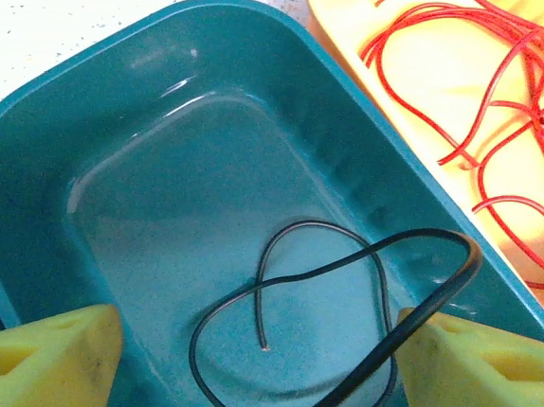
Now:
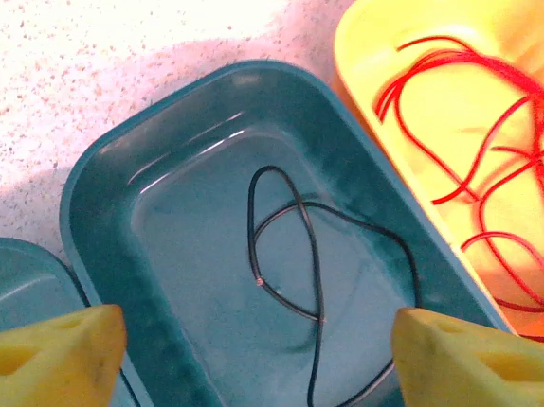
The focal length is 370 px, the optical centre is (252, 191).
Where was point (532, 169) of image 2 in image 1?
[531, 130]
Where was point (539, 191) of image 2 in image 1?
[541, 153]
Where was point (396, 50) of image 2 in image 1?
[375, 5]
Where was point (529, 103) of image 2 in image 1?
[523, 58]
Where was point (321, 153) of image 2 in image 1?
[298, 119]
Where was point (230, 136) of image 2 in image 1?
[187, 105]
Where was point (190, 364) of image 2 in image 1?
[150, 386]
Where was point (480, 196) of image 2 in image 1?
[477, 161]
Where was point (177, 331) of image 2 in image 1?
[132, 345]
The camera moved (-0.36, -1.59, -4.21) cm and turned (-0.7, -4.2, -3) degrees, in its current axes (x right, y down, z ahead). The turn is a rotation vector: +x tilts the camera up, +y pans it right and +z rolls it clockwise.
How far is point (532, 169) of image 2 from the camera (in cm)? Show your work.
In image 1: (531, 130)
Lens distortion: small
Without the rotation = (531, 130) rotated by (0.7, 4.2, 3) degrees = (580, 138)
Shift in x = 580 − 532 = 48 px
Pixels from centre = 580 − 252 = 328 px
Depth = (focal length × move right − pixels from centre × move ahead) / shift = (370 × (-0.36) − 328 × (-4.21)) / 48 = (-133.2 − (-1380.88)) / 48 = 1247.68 / 48 = 26.0 cm
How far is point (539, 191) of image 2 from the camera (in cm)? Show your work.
In image 1: (541, 153)
Lens distortion: small
Without the rotation = (541, 153) rotated by (0.7, 4.2, 3) degrees = (590, 163)
Shift in x = 590 − 539 = 51 px
Pixels from centre = 590 − 252 = 338 px
Depth = (focal length × move right − pixels from centre × move ahead) / shift = (370 × (-0.36) − 338 × (-4.21)) / 51 = (-133.2 − (-1422.98)) / 51 = 1289.78 / 51 = 25.3 cm
